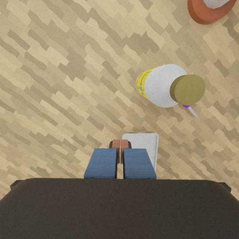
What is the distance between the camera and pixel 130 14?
0.862ft

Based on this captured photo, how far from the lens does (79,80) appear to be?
0.305 meters

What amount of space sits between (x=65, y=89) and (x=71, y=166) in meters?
0.234

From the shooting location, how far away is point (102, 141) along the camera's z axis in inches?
14.08

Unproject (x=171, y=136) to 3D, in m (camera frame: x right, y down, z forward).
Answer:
(0.148, 0.047, 0.351)

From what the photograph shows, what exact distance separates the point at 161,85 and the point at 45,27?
0.959ft

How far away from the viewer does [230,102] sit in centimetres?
32.1

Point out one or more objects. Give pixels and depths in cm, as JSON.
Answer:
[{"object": "tray", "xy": [144, 142], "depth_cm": 35.5}, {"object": "bottle", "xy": [162, 82], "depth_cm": 15.1}]

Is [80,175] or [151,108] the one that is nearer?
[151,108]

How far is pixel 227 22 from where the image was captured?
266 millimetres

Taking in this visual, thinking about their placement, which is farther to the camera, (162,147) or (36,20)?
(162,147)

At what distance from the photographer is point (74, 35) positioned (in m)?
0.275

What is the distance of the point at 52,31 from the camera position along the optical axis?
273 mm

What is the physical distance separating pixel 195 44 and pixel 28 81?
0.407 m

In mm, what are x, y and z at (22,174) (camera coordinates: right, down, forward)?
(-310, 176, 396)

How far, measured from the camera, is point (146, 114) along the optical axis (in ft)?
1.088

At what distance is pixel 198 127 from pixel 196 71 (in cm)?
14.8

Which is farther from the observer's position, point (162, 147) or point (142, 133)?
point (162, 147)
